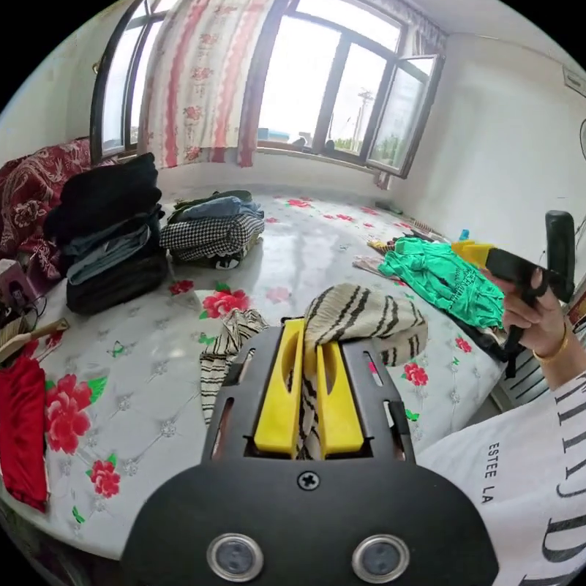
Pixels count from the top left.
For this image, is the point at 153,328 less than 100 cm away from the camera?
yes
If I'm looking through this camera, how far away is the point at 307,163?
around 180.1 cm
The point at 175,452 — depth?
around 30.2 cm
How much distance separates the camera from the point at 236,245?
around 73.9 cm
Measure the straight-line distance from the point at 176,374 to the point at 307,163.
around 203.0 cm
How far away from the viewer does the point at 202,181 sit?
around 159.7 cm
